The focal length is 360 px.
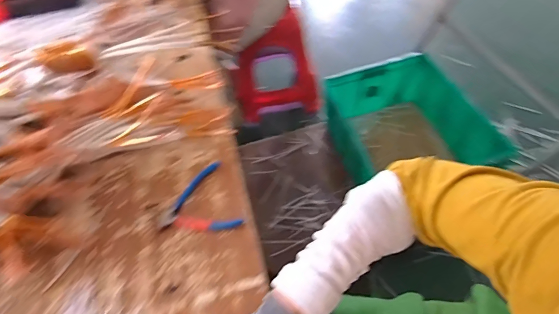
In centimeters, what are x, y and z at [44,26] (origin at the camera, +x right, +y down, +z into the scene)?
(-68.1, -38.0, 103.3)

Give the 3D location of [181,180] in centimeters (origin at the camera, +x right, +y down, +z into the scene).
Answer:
(-17.2, 4.2, 63.3)

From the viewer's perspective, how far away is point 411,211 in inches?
15.07

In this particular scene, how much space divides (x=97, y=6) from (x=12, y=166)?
2.449 feet

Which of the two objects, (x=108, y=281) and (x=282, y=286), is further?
(x=108, y=281)

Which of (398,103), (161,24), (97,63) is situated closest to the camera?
(97,63)

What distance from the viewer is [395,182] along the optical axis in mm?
401

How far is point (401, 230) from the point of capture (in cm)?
38.7

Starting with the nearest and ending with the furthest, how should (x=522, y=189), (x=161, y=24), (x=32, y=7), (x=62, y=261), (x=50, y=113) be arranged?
1. (x=522, y=189)
2. (x=62, y=261)
3. (x=50, y=113)
4. (x=161, y=24)
5. (x=32, y=7)

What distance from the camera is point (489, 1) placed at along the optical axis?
1.622 m

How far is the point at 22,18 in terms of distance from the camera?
107.7cm

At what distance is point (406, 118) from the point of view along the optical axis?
1.424 meters

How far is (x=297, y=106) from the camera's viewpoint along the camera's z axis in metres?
1.649

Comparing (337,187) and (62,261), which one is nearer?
(62,261)

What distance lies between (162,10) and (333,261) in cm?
94.1

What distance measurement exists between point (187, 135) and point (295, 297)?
0.416 metres

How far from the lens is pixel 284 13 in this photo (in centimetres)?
143.5

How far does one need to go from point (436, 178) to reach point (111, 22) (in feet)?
3.322

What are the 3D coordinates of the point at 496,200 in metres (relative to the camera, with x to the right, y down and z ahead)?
(0.180, 0.036, 0.296)

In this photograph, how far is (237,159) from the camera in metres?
0.653

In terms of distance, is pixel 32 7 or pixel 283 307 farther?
pixel 32 7

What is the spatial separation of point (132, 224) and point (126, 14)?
0.736 metres

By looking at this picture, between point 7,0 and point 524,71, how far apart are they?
88.96 inches
